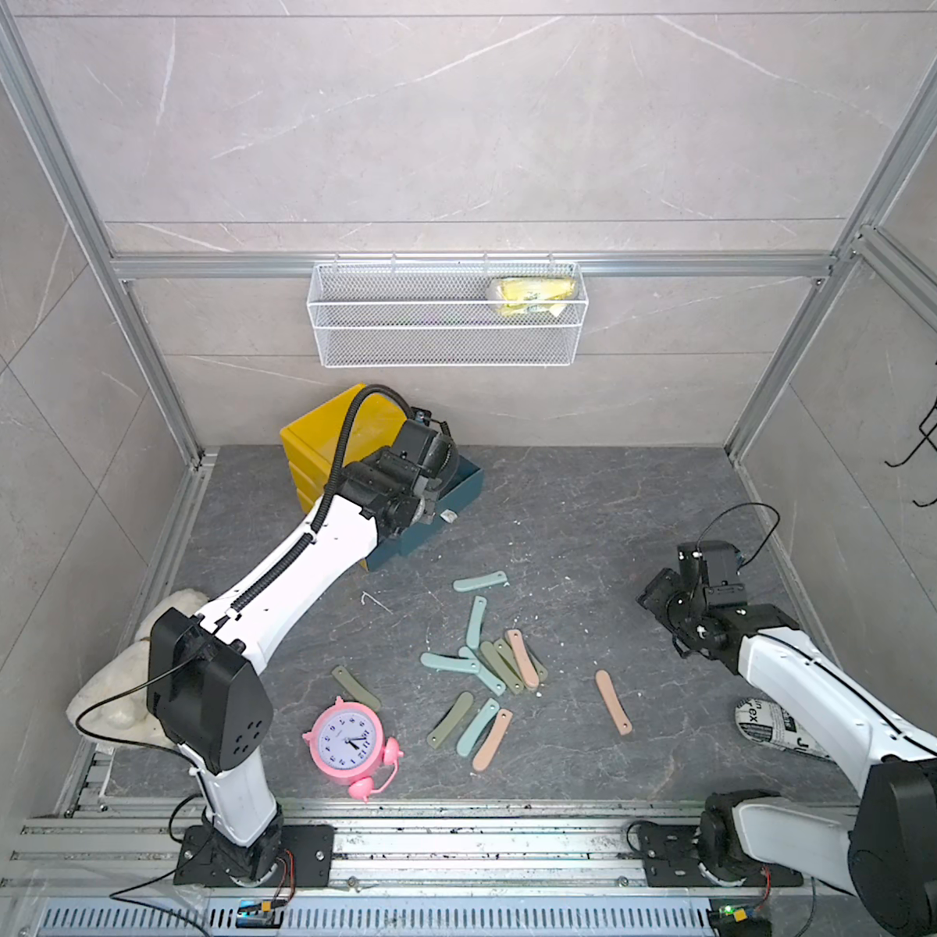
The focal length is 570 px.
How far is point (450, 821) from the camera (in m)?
0.80
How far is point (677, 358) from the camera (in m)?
1.09
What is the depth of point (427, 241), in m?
0.92
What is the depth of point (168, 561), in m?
1.09
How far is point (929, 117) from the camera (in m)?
0.77
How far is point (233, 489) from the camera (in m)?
1.17
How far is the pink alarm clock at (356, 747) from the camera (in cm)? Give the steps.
Real span ~ 14.3 cm
Opposite edges: (320, 711), (391, 783)
Apparent span = sqrt((391 - 320)**2 + (783 - 711)**2) = 101 px
Depth = focal length * real span / apparent span = 570 * 14.3 / 101 = 80.7 cm
